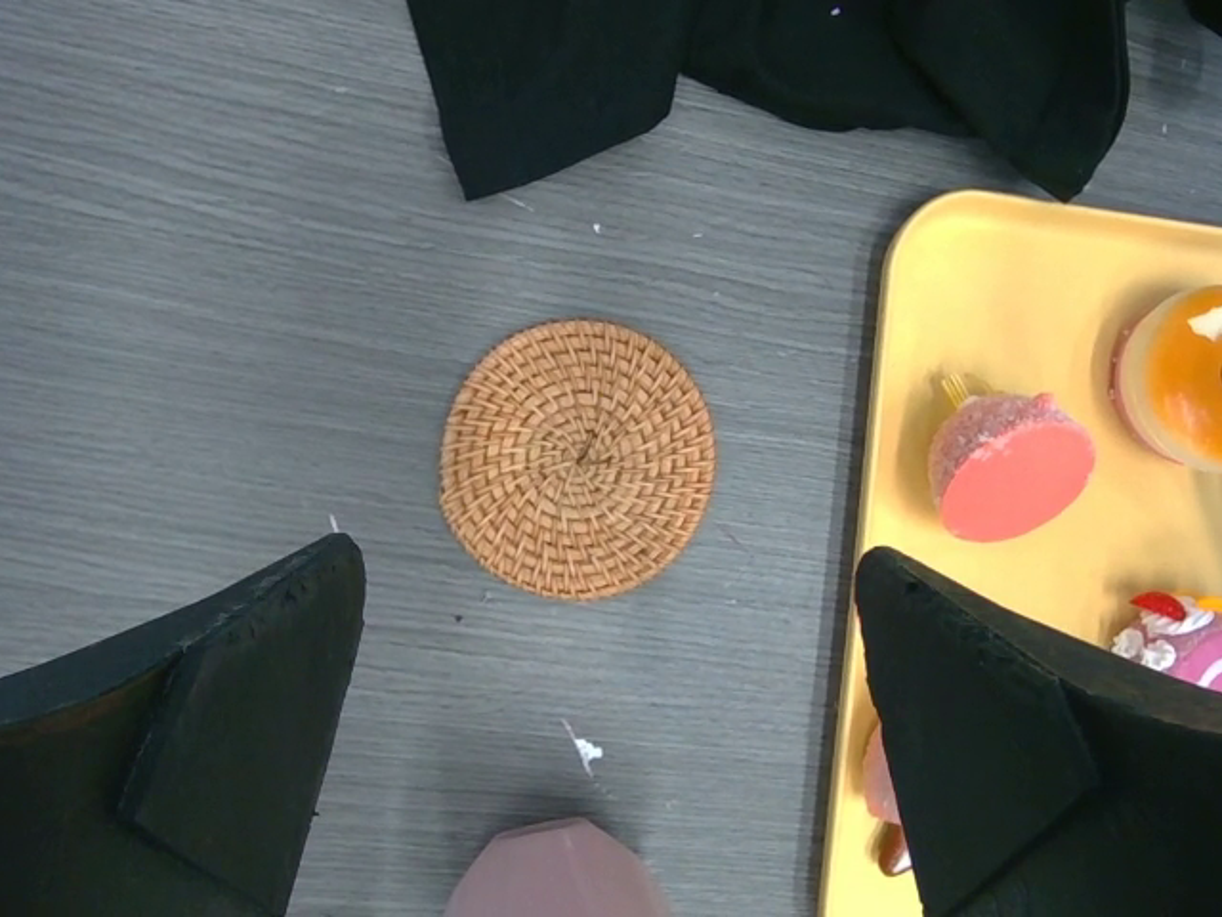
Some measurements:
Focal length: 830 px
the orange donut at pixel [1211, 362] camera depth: 30 cm
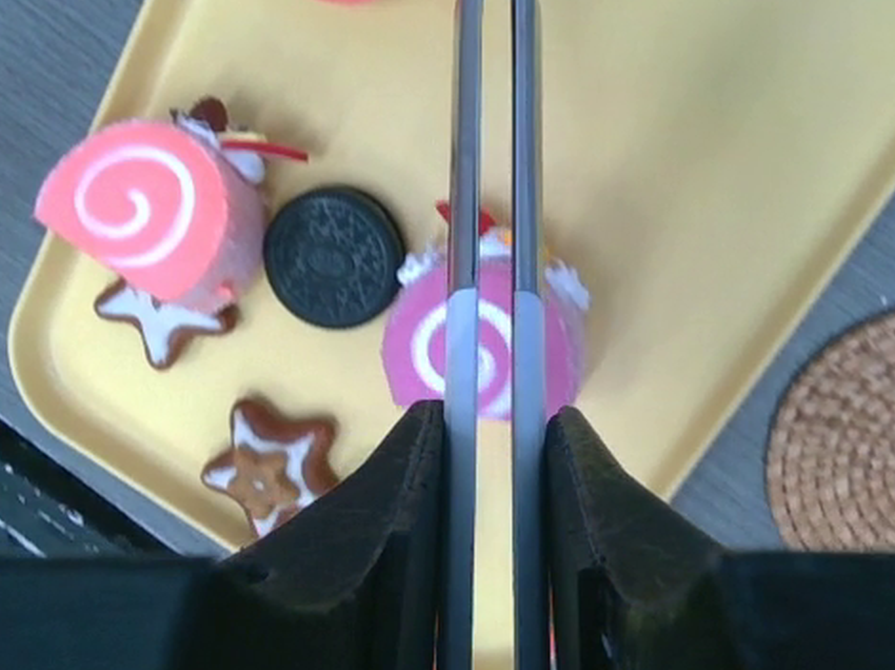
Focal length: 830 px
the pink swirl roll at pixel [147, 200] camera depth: 24 cm
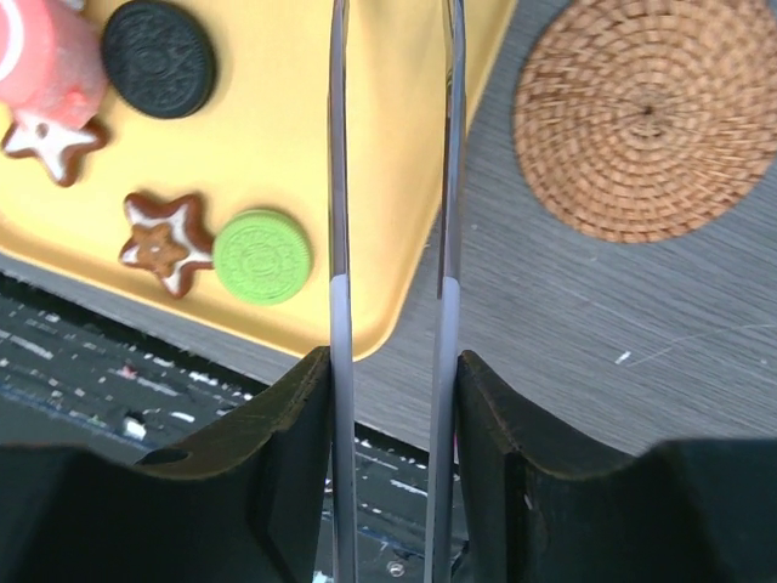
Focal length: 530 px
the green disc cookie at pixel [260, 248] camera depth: 24 cm
